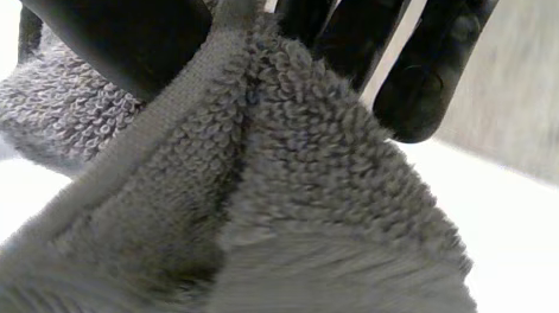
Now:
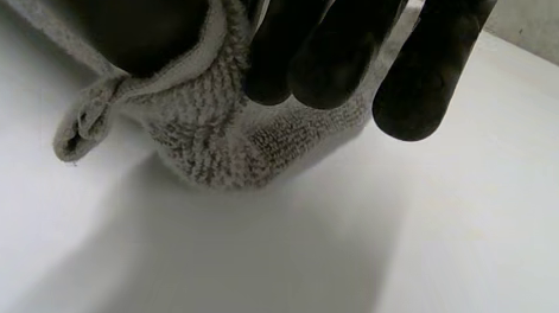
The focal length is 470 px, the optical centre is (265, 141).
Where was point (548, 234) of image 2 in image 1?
out of view
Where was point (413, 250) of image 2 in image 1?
out of view
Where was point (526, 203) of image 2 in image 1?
out of view
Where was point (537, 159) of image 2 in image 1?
out of view
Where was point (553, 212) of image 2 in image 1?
out of view
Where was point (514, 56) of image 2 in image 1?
out of view
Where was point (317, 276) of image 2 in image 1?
out of view
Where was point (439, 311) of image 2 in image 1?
out of view
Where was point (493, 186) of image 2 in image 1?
out of view
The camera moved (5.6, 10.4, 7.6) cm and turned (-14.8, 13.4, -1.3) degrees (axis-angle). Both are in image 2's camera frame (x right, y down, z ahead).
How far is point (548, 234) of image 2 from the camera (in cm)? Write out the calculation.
In image 1: out of view, so can't triangulate
Estimated depth ≈ 24.1 cm
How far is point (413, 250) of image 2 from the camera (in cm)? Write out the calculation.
In image 1: out of view, so can't triangulate
Estimated depth ≈ 20.1 cm
